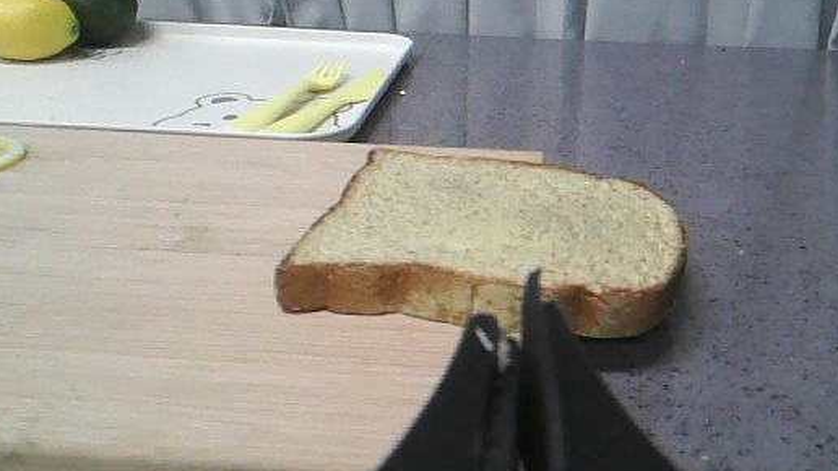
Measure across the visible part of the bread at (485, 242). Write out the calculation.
Physical span ~ 14.0 cm
Opposite edges: (310, 227), (684, 261)
Span in pixels = sqrt((684 - 310)**2 + (261 - 227)**2) = 376 px
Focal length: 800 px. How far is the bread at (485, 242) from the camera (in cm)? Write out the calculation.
Depth = focal length * physical span / span in pixels = 800 * 14.0 / 376 = 29.8 cm
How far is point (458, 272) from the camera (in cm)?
27.4
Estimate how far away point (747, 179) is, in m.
0.45
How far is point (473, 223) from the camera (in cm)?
31.1
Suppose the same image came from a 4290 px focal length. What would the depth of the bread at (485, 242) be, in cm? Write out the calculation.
Depth = focal length * physical span / span in pixels = 4290 * 14.0 / 376 = 159.7 cm
